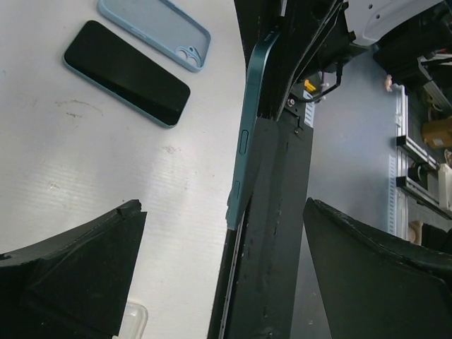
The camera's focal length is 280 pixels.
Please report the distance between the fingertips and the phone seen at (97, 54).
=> About 273 millimetres
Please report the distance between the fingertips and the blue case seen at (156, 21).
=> About 329 millimetres
